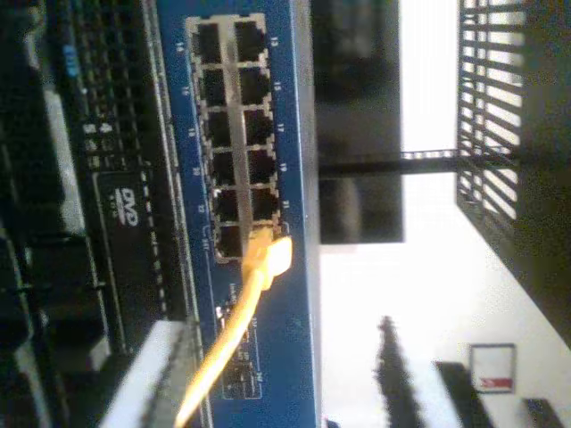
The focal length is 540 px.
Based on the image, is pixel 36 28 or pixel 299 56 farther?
pixel 299 56

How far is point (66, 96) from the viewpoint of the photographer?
0.565ft

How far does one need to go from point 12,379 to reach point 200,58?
0.444ft

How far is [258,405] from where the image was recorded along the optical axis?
0.22 m

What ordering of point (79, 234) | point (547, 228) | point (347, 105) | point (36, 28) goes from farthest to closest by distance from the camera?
point (347, 105) → point (547, 228) → point (79, 234) → point (36, 28)

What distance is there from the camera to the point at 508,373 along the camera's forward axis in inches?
158.83

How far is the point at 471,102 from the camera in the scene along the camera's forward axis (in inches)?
21.06

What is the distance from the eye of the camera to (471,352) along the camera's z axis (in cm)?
395.6

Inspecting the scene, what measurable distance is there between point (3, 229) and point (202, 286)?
7.1 centimetres

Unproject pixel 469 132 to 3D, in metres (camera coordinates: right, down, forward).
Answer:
(0.177, -0.079, 0.543)

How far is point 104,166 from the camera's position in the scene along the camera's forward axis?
0.593ft

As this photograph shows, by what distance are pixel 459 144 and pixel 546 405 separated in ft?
13.75

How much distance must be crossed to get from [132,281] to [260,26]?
0.10 meters

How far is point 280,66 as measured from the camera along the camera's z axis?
0.588 feet

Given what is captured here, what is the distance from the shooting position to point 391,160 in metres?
0.89

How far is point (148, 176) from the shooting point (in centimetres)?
18.2

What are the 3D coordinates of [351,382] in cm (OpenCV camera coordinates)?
(19.3, 55.9, 178.4)

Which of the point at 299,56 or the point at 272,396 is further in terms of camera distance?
the point at 272,396

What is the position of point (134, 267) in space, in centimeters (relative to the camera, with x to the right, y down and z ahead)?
(-5.6, 2.0, 19.3)

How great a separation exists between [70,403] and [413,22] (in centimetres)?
134.9

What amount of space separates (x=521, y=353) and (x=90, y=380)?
4.21 meters

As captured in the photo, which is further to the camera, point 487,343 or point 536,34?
point 487,343

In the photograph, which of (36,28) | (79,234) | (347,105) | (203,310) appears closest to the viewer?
(36,28)
